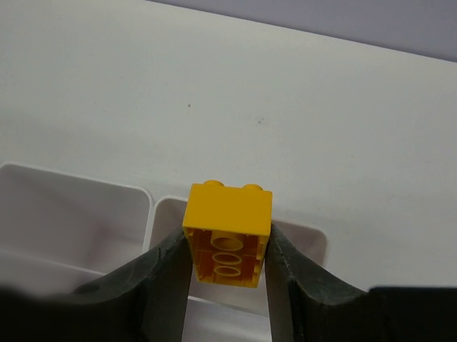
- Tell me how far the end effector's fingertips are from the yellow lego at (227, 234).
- Around 0.025 meters.
